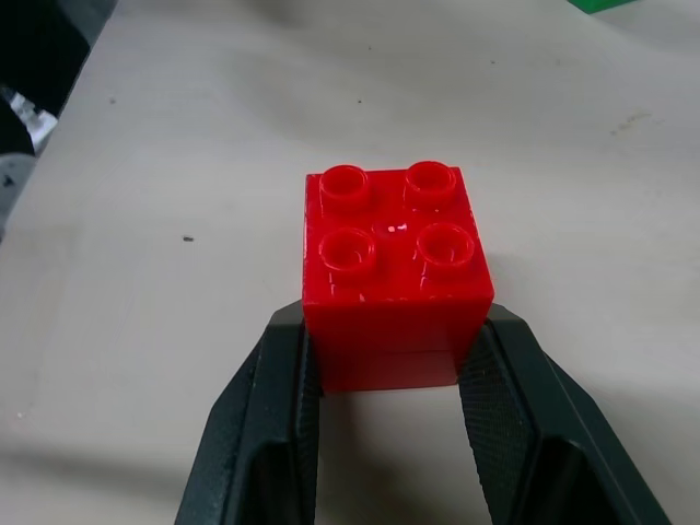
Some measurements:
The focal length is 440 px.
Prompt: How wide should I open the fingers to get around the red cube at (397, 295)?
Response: Approximately 3.1 cm

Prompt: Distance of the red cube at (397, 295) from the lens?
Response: Approximately 7.1 cm

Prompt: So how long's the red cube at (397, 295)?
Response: Approximately 4.5 cm

